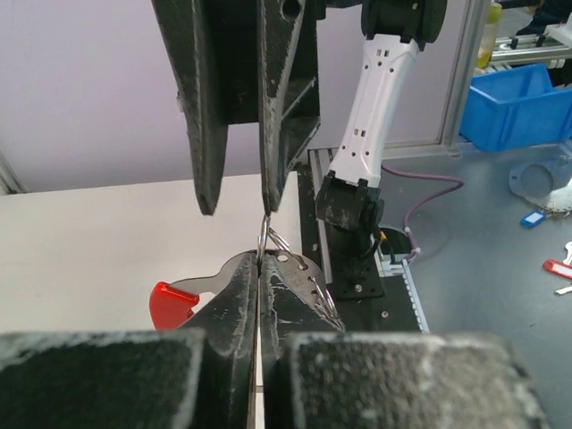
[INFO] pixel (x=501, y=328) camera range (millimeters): 518
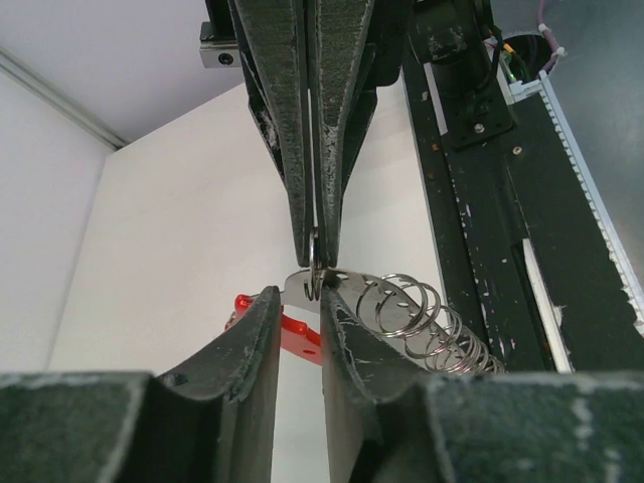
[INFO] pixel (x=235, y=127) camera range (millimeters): 781
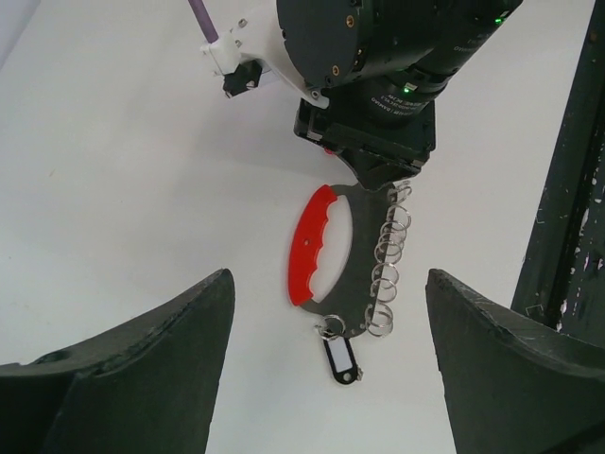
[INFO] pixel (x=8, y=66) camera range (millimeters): 588
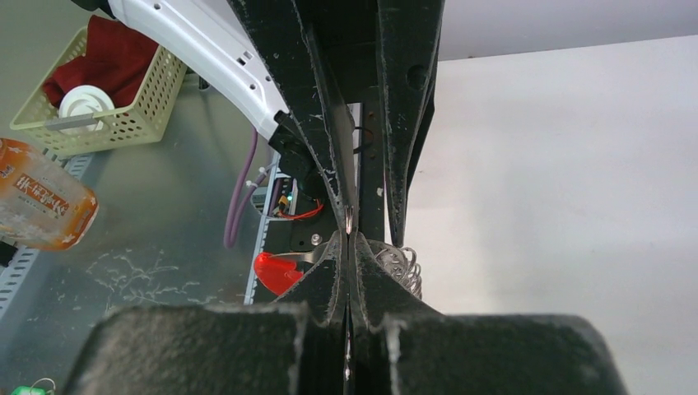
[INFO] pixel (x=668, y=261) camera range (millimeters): 369
